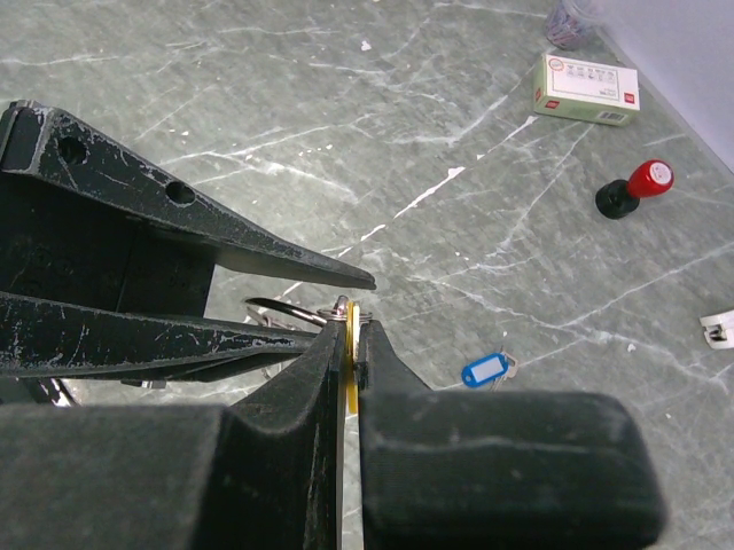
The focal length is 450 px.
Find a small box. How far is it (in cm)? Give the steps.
Position in the image: (582, 91)
Edge pixels: (535, 82), (639, 99)
Size in the image = sqrt((639 - 535)^2 + (99 - 82)^2) = 105 px
Actual size ≈ 11.7 cm
Depth = focal length * actual size / size in the image = 450 * 11.7 / 105 = 50.1 cm
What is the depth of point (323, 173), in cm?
46.3
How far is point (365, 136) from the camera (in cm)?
48.0
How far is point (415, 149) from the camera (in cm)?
48.6
